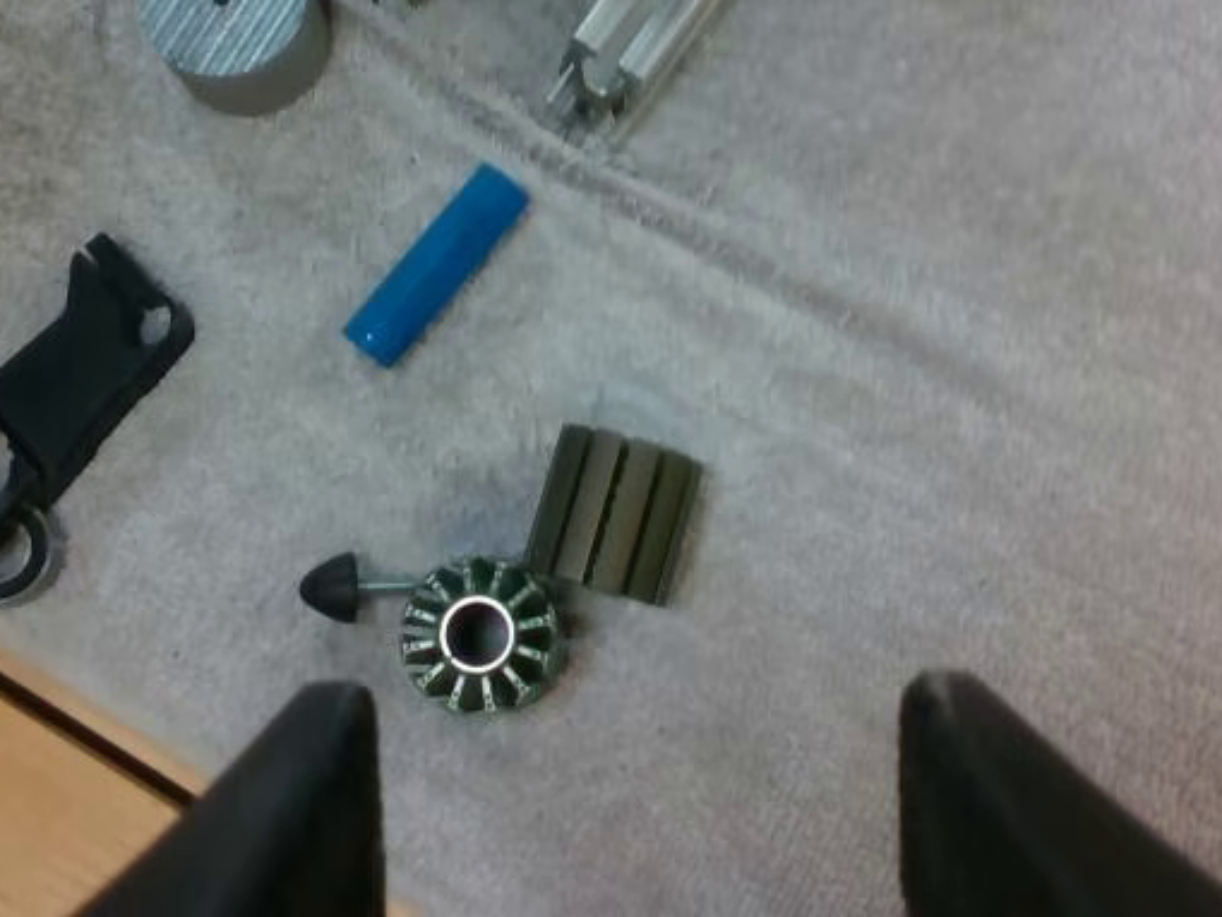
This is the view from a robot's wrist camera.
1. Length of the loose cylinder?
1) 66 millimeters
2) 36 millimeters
1
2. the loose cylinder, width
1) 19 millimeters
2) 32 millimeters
1
